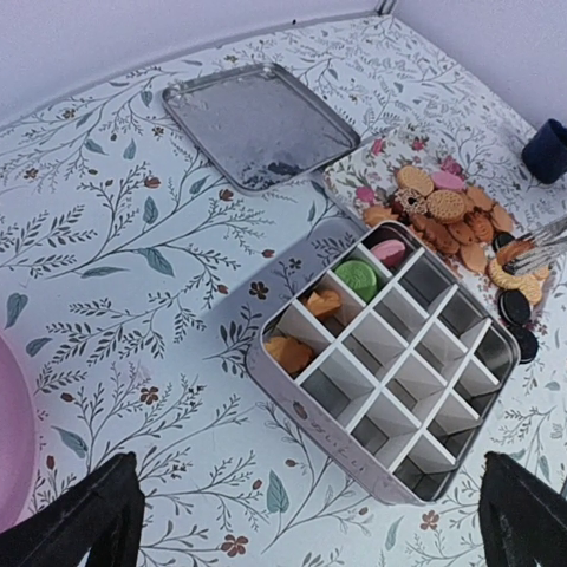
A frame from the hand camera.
Operator: Should a person facing the camera turn left to look at the divided box @ (385,345)? Format: JSON
Robot: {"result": "yes"}
Operator: Sweeping your eyes across from the left edge, would the divided box @ (385,345) be seen after or before the midpoint? Format: JSON
Robot: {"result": "after"}
